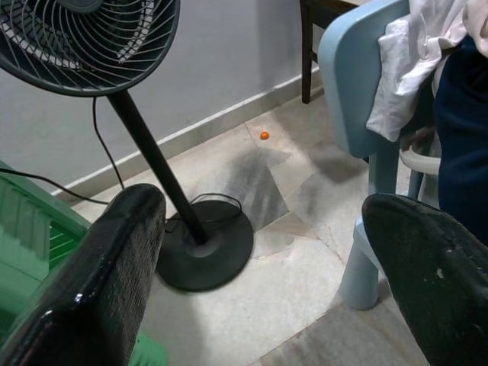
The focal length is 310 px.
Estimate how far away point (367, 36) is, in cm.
32.4
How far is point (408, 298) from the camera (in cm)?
7.9
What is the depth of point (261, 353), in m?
0.743
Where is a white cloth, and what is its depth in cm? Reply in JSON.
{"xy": [414, 41], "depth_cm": 31.1}
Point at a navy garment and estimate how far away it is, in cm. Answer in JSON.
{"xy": [461, 98], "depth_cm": 26.0}
